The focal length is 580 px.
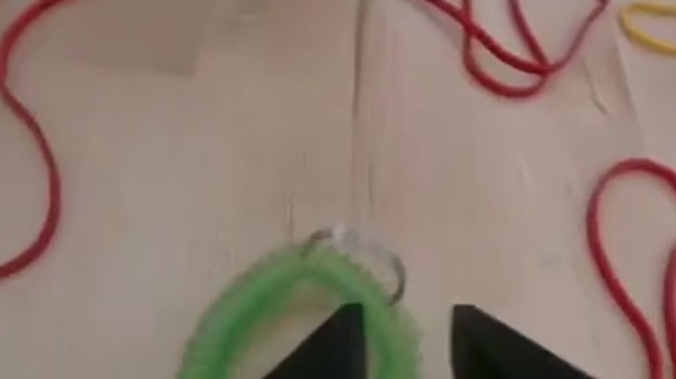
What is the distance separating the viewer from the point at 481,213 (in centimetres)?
15.6

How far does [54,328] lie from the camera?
0.125m

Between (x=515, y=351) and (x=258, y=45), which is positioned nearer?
(x=515, y=351)

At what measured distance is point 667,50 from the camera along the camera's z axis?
206 millimetres

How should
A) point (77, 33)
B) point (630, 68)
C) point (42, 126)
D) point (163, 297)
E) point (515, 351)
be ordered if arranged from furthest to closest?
point (630, 68) > point (77, 33) > point (42, 126) > point (163, 297) > point (515, 351)

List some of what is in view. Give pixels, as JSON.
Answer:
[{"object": "small metal ring", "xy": [399, 276]}]

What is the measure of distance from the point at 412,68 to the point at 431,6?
3.3cm

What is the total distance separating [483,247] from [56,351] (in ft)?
0.340

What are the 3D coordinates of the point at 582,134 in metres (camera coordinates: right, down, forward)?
(0.075, -0.017, 0.177)

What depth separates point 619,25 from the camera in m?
0.211

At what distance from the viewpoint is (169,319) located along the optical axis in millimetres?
129

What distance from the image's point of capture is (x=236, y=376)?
0.406 ft

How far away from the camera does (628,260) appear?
0.502 feet

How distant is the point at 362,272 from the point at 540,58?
0.103 m

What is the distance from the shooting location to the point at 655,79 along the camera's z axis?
197 mm

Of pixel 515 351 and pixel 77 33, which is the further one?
pixel 77 33

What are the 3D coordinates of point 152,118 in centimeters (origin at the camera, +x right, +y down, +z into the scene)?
(-5.0, -1.9, 16.1)

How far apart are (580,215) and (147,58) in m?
0.132
